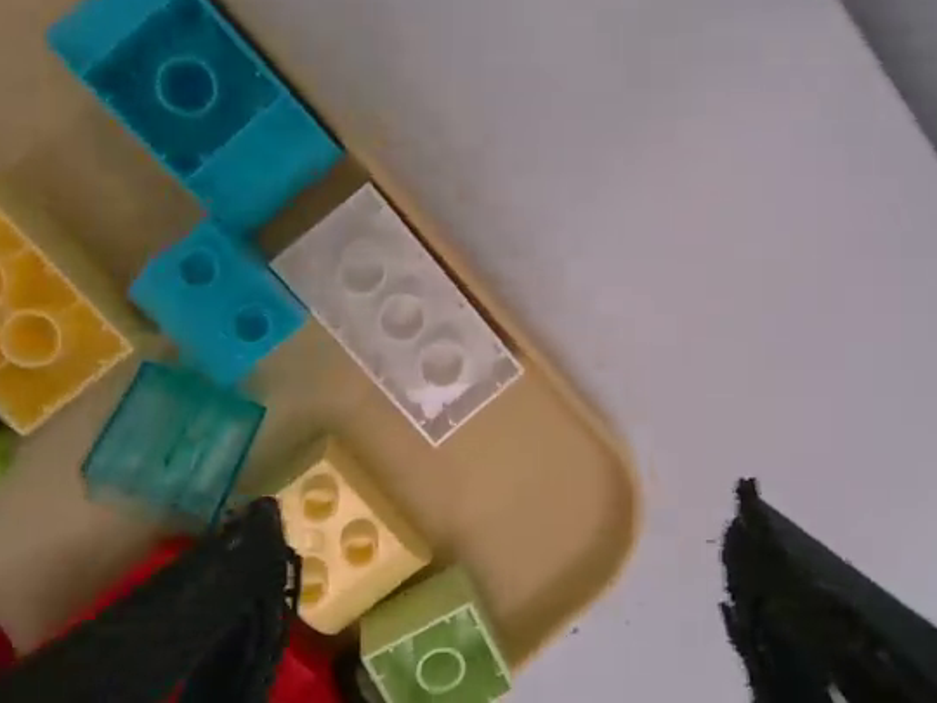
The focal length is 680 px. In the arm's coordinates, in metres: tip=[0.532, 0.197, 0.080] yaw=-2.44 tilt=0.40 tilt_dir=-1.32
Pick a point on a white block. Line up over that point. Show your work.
White block: pixel (394, 316)
Spot straight below the gripper: (441, 390)
Gap right in the image ≈ -0.012 m
Gap up in the image ≈ 0.020 m
Image right, in the arm's axes = (cos(yaw), sin(yaw)) = (cos(-2.44), sin(-2.44)) = (-0.764, -0.645)
Image up, in the arm's axes = (-sin(yaw), cos(yaw)) = (0.645, -0.764)
Move = gap right * image right + gap up * image up = -0.012 * (-0.764, -0.645) + 0.020 * (0.645, -0.764) = (0.022, -0.008) m
Goal = tip + move = (0.532, 0.197) + (0.022, -0.008) = (0.554, 0.189) m
Length of the move = sqrt(0.022^2 + (-0.008)^2) = 0.023 m
Lined up already (within 0.02 m)? 0.023 >= 0.02, so no
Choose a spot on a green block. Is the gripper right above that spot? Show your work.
Green block: pixel (438, 644)
Spot straight below the gripper: (441, 390)
Gap right in the image ≈ -0.003 m
Gap up in the image ≈ -0.068 m
Image right, in the arm's axes = (cos(yaw), sin(yaw)) = (cos(-2.44), sin(-2.44)) = (-0.764, -0.645)
Image up, in the arm's axes = (-sin(yaw), cos(yaw)) = (0.645, -0.764)
Move = gap right * image right + gap up * image up = -0.003 * (-0.764, -0.645) + (-0.068) * (0.645, -0.764) = (-0.042, 0.054) m
Goal = tip + move = (0.532, 0.197) + (-0.042, 0.054) = (0.490, 0.251) m
Length of the move = sqrt((-0.042)^2 + 0.054^2) = 0.068 m
Lined up (within 0.02 m)? 0.068 >= 0.02, so no
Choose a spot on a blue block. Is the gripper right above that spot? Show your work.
Blue block: pixel (200, 96)
Spot straight below the gripper: (441, 390)
Gap right in the image ≈ -0.054 m
Gap up in the image ≈ 0.073 m
Image right, in the arm's axes = (cos(yaw), sin(yaw)) = (cos(-2.44), sin(-2.44)) = (-0.764, -0.645)
Image up, in the arm's axes = (-sin(yaw), cos(yaw)) = (0.645, -0.764)
Move = gap right * image right + gap up * image up = -0.054 * (-0.764, -0.645) + 0.073 * (0.645, -0.764) = (0.088, -0.021) m
Goal = tip + move = (0.532, 0.197) + (0.088, -0.021) = (0.620, 0.176) m
Length of the move = sqrt(0.088^2 + (-0.021)^2) = 0.090 m
Lined up (within 0.02 m)? 0.090 >= 0.02, so no
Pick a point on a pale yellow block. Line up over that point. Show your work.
Pale yellow block: pixel (346, 537)
Spot straight below the gripper: (441, 390)
Gap right in the image ≈ -0.026 m
Gap up in the image ≈ -0.037 m
Image right, in the arm's axes = (cos(yaw), sin(yaw)) = (cos(-2.44), sin(-2.44)) = (-0.764, -0.645)
Image up, in the arm's axes = (-sin(yaw), cos(yaw)) = (0.645, -0.764)
Move = gap right * image right + gap up * image up = -0.026 * (-0.764, -0.645) + (-0.037) * (0.645, -0.764) = (-0.004, 0.045) m
Goal = tip + move = (0.532, 0.197) + (-0.004, 0.045) = (0.528, 0.242) m
Length of the move = sqrt((-0.004)^2 + 0.045^2) = 0.045 m
Lined up already (within 0.02 m)? 0.045 >= 0.02, so no
